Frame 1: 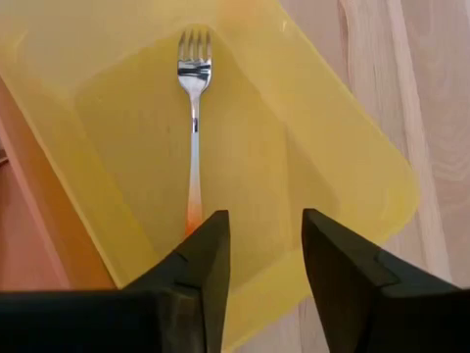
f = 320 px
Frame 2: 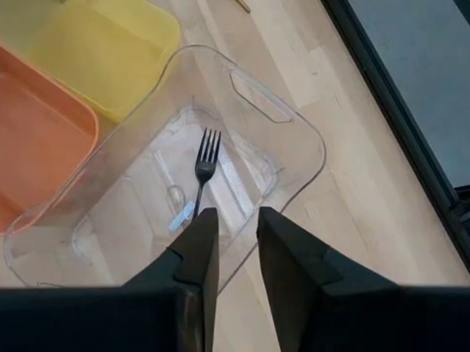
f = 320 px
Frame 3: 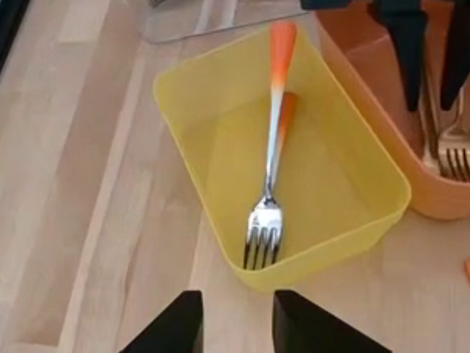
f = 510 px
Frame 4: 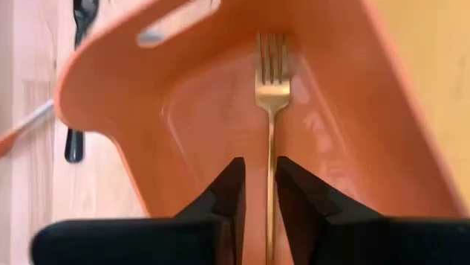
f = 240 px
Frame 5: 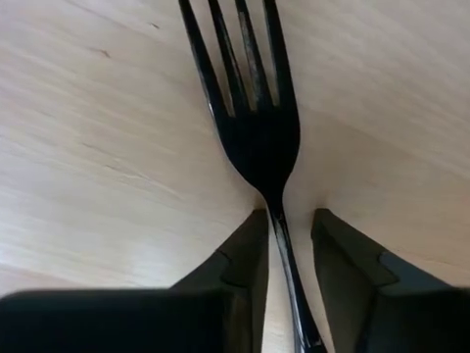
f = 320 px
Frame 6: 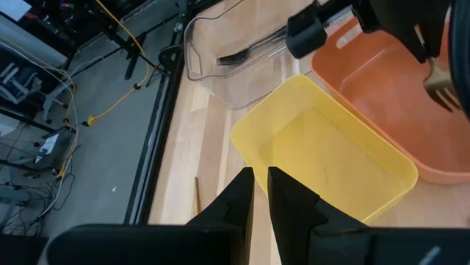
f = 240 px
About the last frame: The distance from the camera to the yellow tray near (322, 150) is thirteen inches.
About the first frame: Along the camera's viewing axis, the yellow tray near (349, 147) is eight inches out.
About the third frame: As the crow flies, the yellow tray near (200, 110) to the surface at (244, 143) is two inches.
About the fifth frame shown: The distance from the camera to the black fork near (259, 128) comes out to four inches.
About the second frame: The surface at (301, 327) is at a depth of three inches.
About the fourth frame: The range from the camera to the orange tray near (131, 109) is six inches.
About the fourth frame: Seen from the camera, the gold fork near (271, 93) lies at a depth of six inches.
